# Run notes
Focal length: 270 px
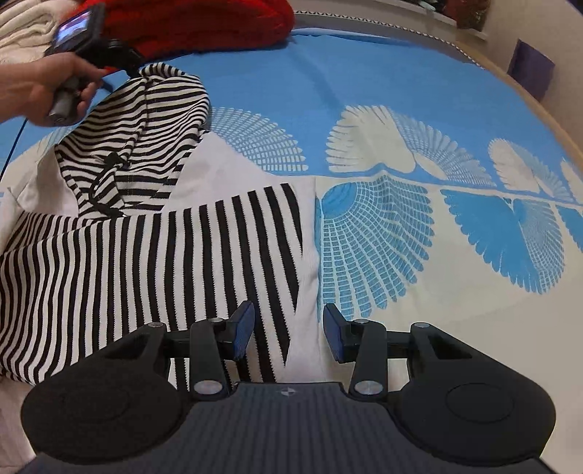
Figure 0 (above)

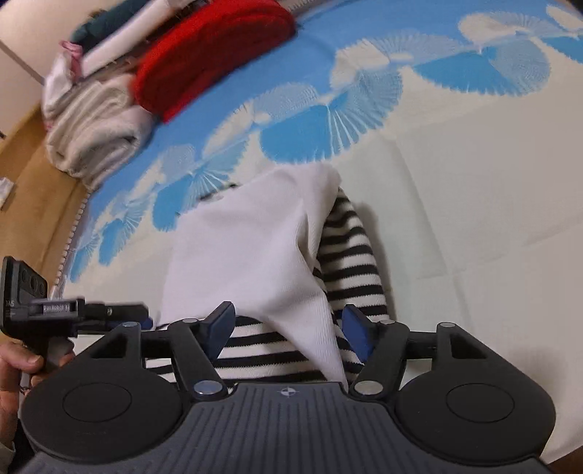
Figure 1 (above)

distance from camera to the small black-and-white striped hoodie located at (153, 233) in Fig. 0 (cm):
24.1
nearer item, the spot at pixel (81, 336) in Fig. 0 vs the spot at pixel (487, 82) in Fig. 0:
spot at pixel (81, 336) in Fig. 0
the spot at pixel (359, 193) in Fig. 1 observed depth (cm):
29.3
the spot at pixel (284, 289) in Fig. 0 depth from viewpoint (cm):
21.2
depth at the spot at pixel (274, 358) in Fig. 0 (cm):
18.2
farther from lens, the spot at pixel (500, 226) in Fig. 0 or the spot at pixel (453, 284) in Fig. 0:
spot at pixel (500, 226) in Fig. 0
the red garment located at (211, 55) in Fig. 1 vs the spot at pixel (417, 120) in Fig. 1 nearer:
spot at pixel (417, 120) in Fig. 1
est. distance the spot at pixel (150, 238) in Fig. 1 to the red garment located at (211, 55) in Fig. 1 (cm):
61.4
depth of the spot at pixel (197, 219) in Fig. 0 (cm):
25.1
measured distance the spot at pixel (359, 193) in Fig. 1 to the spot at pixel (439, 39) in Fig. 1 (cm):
39.6
